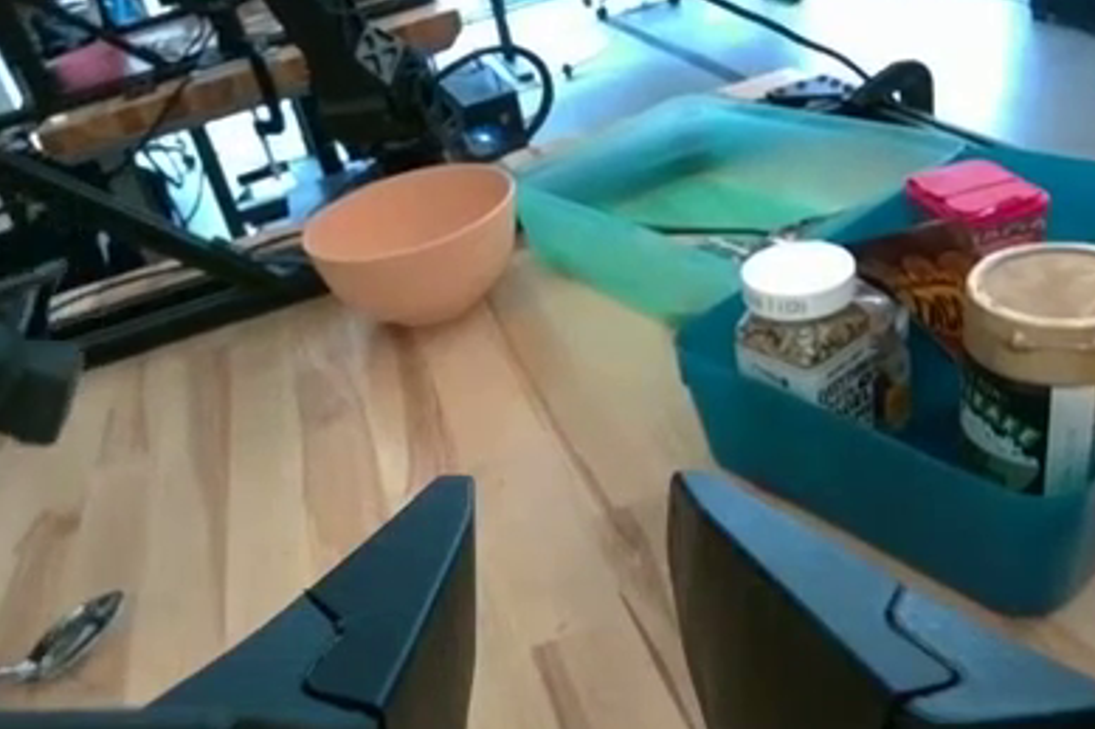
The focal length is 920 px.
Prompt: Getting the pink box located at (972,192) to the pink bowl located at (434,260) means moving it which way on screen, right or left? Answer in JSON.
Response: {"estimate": "left"}

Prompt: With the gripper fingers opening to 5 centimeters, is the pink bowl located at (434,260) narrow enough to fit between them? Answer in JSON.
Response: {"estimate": false}

